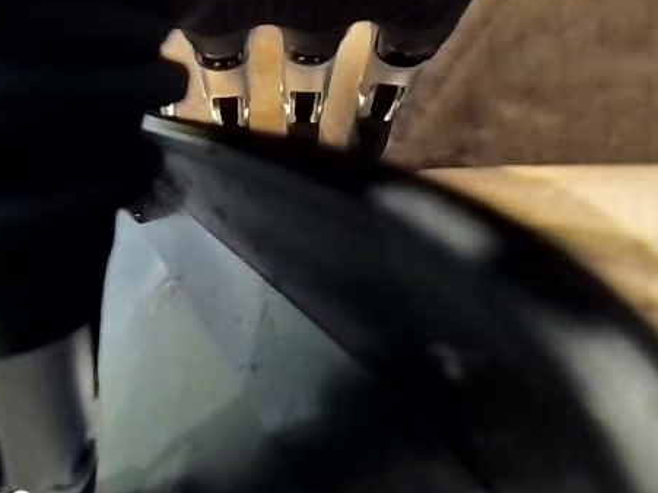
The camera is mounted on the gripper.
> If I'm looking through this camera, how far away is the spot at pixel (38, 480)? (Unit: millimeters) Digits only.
74
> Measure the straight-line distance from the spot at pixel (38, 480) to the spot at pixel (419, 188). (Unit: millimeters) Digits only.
97
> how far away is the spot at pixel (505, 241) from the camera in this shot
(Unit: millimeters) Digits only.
105
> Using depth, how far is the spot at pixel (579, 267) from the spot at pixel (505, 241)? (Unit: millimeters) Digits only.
18
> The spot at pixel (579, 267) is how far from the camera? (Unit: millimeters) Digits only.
109
